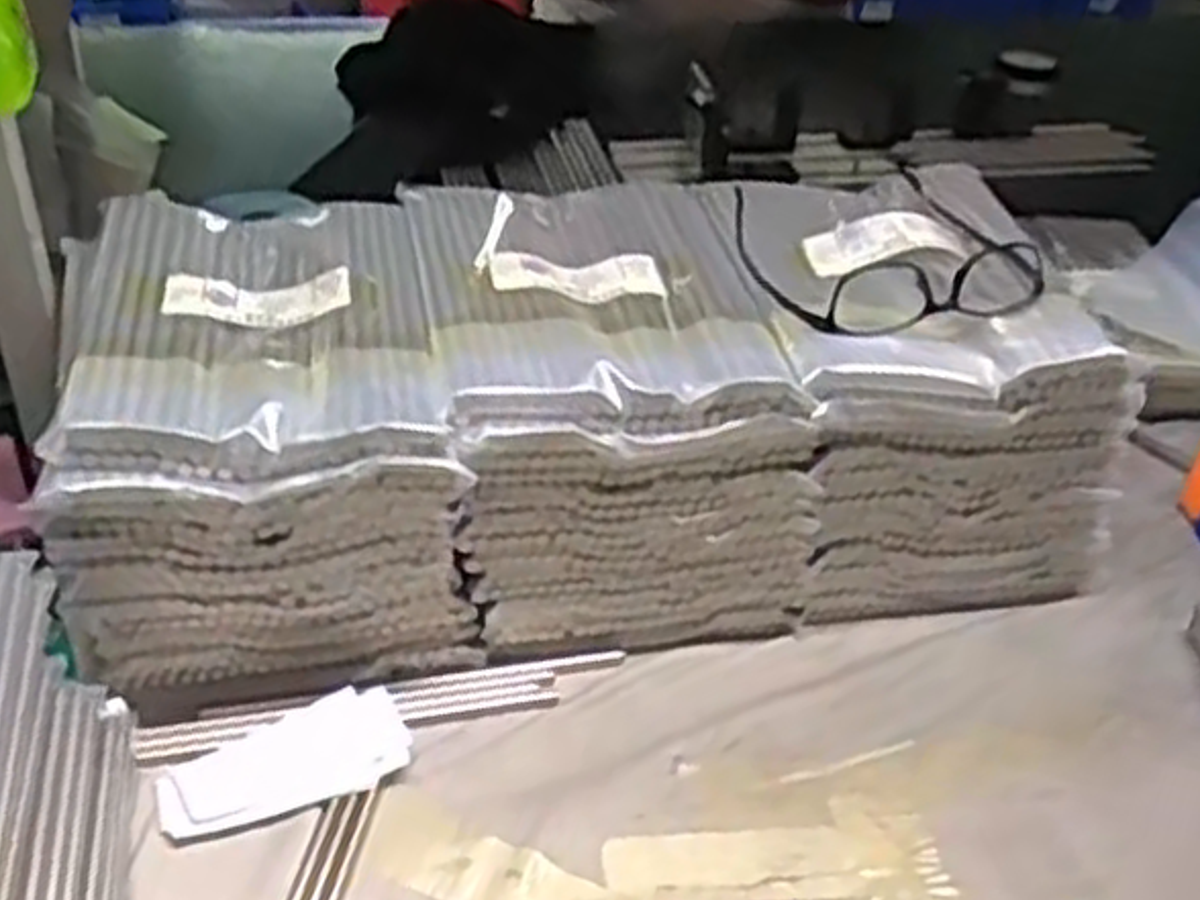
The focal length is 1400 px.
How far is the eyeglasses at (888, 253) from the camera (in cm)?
79.9
